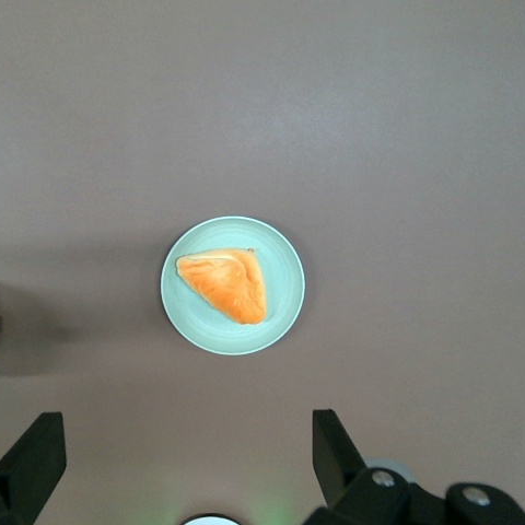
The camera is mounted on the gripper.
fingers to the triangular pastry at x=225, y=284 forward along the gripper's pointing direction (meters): 0.408
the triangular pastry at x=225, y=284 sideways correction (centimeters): right 1.6
